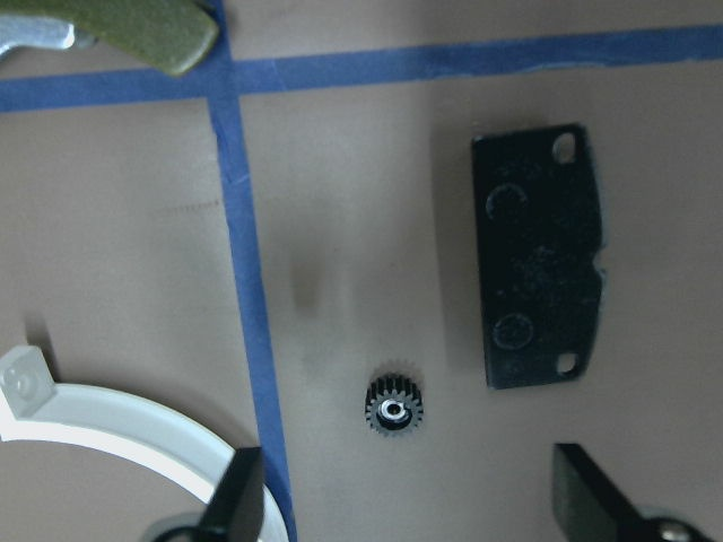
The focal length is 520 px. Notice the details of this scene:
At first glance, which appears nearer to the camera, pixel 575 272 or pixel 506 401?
pixel 575 272

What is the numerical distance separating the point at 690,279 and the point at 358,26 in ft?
0.468

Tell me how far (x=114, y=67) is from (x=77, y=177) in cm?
3.9

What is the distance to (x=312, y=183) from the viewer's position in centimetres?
17.6

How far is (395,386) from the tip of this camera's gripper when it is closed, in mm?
37

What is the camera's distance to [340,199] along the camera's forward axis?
17.7 cm

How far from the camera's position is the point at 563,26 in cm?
15.8

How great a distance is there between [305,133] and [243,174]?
0.082 ft

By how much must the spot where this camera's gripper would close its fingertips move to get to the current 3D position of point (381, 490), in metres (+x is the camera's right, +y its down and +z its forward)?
(-0.006, 0.033, 0.057)

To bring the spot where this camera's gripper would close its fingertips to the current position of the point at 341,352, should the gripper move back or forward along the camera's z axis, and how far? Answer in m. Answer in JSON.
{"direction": "forward", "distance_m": 0.036}

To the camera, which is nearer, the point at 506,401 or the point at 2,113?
the point at 2,113

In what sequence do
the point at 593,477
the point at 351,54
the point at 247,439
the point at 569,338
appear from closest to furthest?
the point at 593,477
the point at 351,54
the point at 569,338
the point at 247,439

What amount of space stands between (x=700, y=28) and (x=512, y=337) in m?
0.112

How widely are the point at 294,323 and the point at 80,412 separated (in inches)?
3.27

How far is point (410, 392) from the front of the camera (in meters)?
0.193

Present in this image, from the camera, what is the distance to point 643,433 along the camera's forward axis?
0.676 ft

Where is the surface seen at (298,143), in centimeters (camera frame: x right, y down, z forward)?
(-2.2, -4.2, 17.1)

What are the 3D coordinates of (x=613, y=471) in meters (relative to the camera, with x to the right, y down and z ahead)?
(0.101, 0.081, 0.212)

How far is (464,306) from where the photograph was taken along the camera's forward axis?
0.189 meters

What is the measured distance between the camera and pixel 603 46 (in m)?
0.160

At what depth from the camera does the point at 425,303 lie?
18.9 centimetres

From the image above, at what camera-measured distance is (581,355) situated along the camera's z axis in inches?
7.29

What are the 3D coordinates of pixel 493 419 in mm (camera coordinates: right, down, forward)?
(50, 57, 205)

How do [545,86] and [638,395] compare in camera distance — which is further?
[638,395]

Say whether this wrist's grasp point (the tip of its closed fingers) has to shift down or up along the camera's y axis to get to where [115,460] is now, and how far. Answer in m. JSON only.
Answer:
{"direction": "down", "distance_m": 0.019}

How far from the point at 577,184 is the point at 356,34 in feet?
0.274

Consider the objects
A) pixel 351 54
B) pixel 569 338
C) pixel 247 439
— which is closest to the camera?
pixel 351 54
